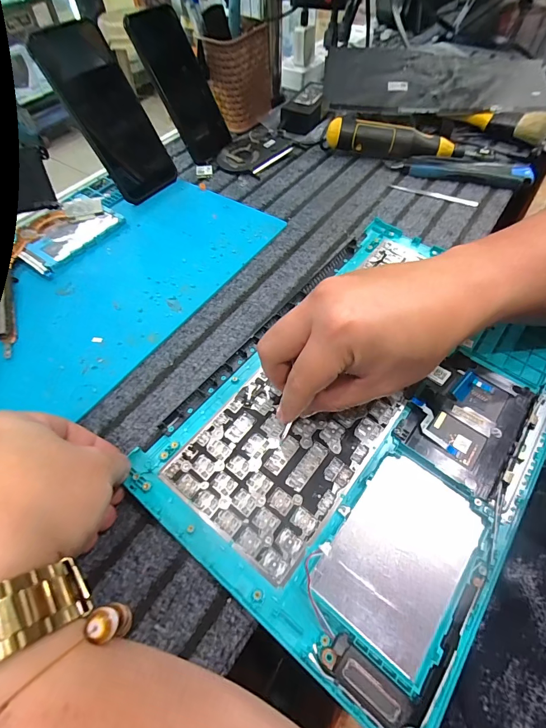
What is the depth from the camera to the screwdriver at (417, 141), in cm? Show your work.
Edge pixels: (326, 132), (491, 157)
Real size parallel to the image plane: about 21.8 cm
Size in the image = sqrt((491 - 326)^2 + (157 - 132)^2) = 167 px
Focal length: about 350 px
Distance = focal length * real size / size in the image = 350 * 21.8 / 167 = 45.7 cm
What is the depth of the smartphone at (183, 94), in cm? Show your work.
Edge pixels: (142, 10), (216, 157)
Real size parallel to the image plane: about 21.4 cm
Size in the image = sqrt((216 - 142)^2 + (157 - 10)^2) = 165 px
Distance = focal length * real size / size in the image = 350 * 21.4 / 165 = 45.4 cm
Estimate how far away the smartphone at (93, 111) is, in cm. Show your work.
Edge pixels: (52, 25), (160, 191)
Real size parallel to the image plane: about 22.3 cm
Size in the image = sqrt((160 - 52)^2 + (191 - 25)^2) = 198 px
Distance = focal length * real size / size in the image = 350 * 22.3 / 198 = 39.4 cm
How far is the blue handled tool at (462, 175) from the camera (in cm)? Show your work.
Edge pixels: (389, 168), (534, 178)
Real size parallel to the image plane: about 18.3 cm
Size in the image = sqrt((534 - 389)^2 + (178 - 168)^2) = 145 px
Distance = focal length * real size / size in the image = 350 * 18.3 / 145 = 44.2 cm
